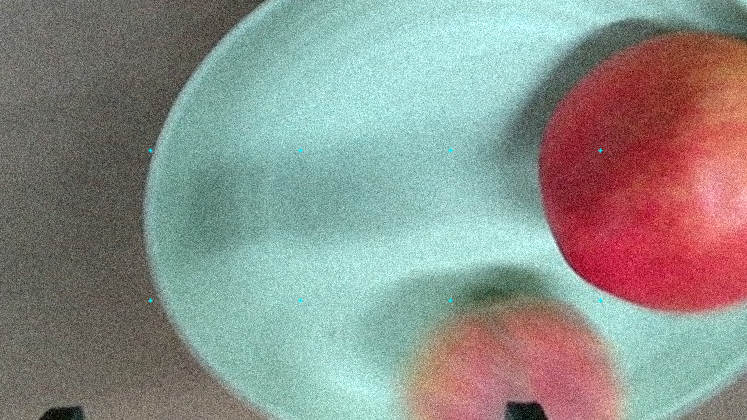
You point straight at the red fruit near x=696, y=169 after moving 89 mm to the right and 58 mm up.
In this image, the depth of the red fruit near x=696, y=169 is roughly 155 mm.
